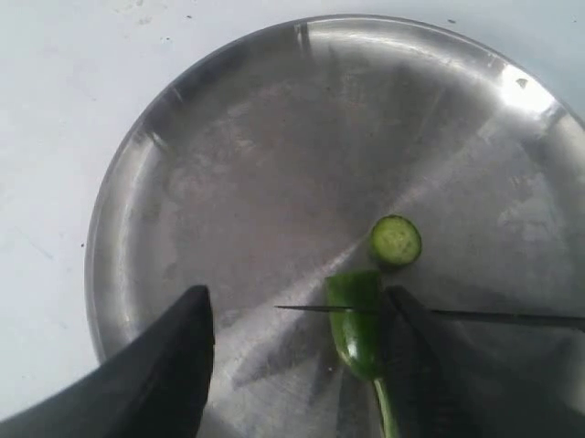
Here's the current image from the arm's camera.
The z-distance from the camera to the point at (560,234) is 227 mm.
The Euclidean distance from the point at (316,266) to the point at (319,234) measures 17 mm.
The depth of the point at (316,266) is 224 mm.
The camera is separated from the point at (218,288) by 220 mm.
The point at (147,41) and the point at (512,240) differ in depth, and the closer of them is the point at (512,240).
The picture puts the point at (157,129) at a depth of 246 mm.
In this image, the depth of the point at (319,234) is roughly 230 mm.
